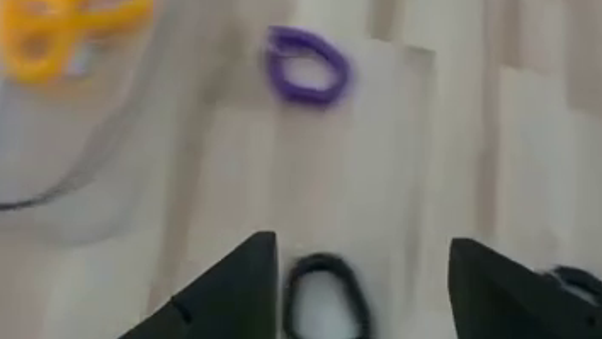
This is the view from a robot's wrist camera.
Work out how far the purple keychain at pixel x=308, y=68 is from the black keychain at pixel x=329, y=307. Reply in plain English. The straight-line distance between the purple keychain at pixel x=308, y=68 and the black keychain at pixel x=329, y=307 is 14.5 centimeters.
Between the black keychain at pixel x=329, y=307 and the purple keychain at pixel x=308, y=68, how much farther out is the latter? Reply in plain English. In this image, the purple keychain at pixel x=308, y=68 is behind the black keychain at pixel x=329, y=307 by roughly 5.0 centimeters.
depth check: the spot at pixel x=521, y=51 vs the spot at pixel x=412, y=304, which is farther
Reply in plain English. Out of the spot at pixel x=521, y=51 and the spot at pixel x=412, y=304, the one further from the camera is the spot at pixel x=521, y=51.
